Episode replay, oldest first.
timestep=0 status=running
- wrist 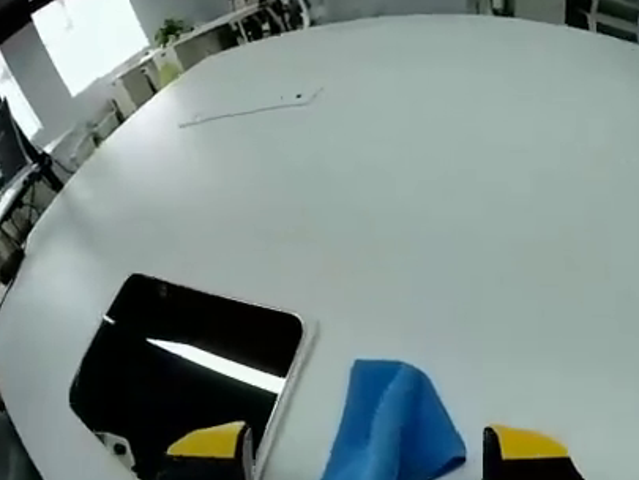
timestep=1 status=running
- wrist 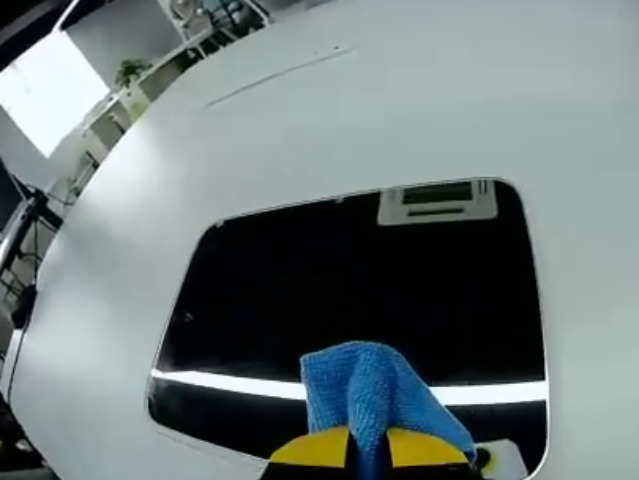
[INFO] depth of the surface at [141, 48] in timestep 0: 353.1 cm
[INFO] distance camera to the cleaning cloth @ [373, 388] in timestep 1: 10.1 cm
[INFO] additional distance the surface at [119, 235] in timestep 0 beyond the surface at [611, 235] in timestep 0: 18.9 cm
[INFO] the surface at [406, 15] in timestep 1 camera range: 47.7 cm
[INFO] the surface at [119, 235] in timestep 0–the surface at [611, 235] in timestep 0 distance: 53.4 cm
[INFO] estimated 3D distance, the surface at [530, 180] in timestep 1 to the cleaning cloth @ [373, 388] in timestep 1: 15.5 cm
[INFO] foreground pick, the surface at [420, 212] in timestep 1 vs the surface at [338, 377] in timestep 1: the surface at [338, 377] in timestep 1
